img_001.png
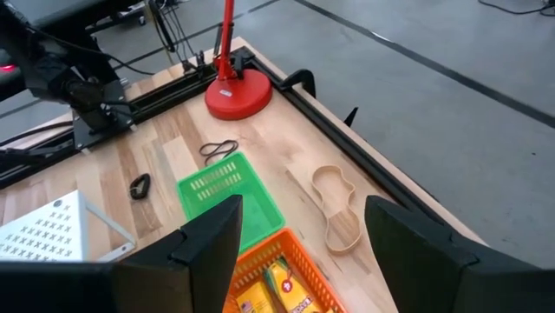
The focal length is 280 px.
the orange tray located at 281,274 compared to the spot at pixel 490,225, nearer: orange tray located at 281,274
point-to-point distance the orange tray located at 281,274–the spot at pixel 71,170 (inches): 19.7
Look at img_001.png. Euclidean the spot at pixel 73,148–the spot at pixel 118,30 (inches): 128.7
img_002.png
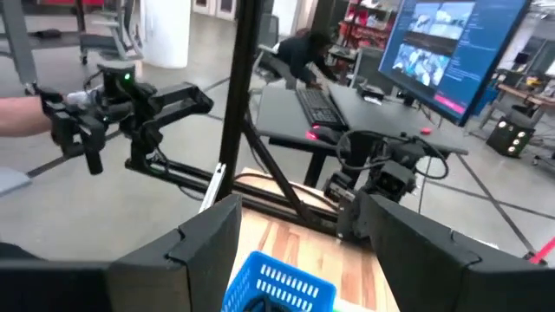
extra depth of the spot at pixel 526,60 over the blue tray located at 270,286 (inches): 176.2
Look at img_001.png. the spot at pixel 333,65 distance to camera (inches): 84.9
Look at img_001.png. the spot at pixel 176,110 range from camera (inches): 25.4
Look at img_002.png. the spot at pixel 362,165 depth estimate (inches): 41.2
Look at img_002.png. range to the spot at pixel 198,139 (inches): 108.7
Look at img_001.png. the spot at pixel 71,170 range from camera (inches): 22.6
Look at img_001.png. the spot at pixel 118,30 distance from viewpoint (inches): 125.4
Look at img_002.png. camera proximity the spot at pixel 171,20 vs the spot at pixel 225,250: spot at pixel 225,250
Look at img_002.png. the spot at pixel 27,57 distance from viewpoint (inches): 102.4
